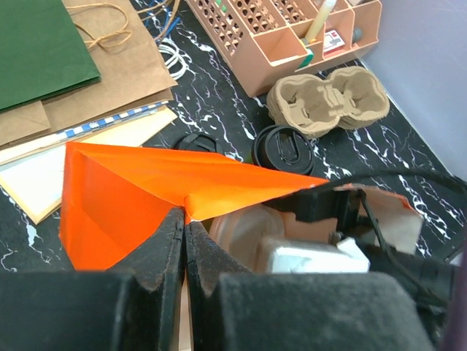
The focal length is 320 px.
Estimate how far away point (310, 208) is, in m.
0.192
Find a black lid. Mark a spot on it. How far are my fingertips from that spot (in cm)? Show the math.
Where the fingertips would meet: pixel (183, 216), depth ≈ 14.9 cm
Black lid: pixel (281, 148), depth ≈ 40.6 cm
Forward = object depth - fingertip depth = 40.6 - 14.9 = 25.7 cm
Right of the fingertips ≈ 12.2 cm
Down from the fingertips ≈ -5.7 cm
Distance = sqrt(forward^2 + right^2 + down^2) = sqrt(25.7^2 + 12.2^2 + (-5.7)^2) = 29.0 cm
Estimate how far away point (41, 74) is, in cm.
43.8
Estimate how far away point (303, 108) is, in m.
0.555
